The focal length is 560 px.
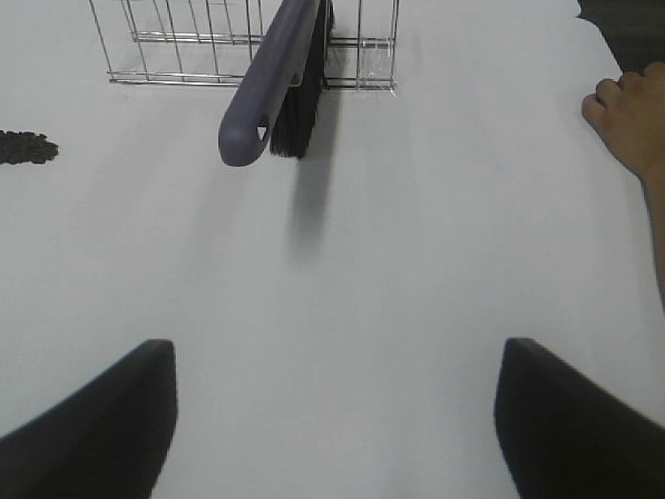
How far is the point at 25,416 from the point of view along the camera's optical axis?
362mm

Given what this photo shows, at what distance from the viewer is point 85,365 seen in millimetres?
383

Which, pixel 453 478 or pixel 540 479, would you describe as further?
pixel 453 478

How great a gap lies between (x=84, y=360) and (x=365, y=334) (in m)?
0.194

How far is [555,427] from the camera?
3.75 inches

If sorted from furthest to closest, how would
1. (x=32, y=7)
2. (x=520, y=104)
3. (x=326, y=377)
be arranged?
(x=32, y=7) → (x=520, y=104) → (x=326, y=377)

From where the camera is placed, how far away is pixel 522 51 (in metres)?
0.634

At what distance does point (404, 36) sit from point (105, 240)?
41.2 cm

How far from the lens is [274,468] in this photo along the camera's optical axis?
0.345m

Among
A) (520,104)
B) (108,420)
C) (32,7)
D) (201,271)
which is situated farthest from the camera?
(32,7)

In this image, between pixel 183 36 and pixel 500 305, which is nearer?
pixel 500 305

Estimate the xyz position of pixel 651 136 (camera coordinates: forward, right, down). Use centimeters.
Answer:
(49.2, 28.1, -10.0)

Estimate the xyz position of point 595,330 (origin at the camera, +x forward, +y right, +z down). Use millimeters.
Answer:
(409, 191, 59)

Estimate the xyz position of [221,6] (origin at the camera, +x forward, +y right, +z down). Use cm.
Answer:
(67.7, -13.6, -29.7)

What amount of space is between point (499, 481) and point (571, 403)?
0.285 metres

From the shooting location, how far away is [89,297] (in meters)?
0.416

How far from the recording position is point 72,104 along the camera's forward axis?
555 millimetres

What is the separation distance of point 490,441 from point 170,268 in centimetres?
26.1

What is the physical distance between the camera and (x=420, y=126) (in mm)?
550

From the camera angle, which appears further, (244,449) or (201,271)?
(201,271)

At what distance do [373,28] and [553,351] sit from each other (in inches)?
17.10

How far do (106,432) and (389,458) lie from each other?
0.955 feet

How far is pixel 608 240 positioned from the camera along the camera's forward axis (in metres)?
0.463
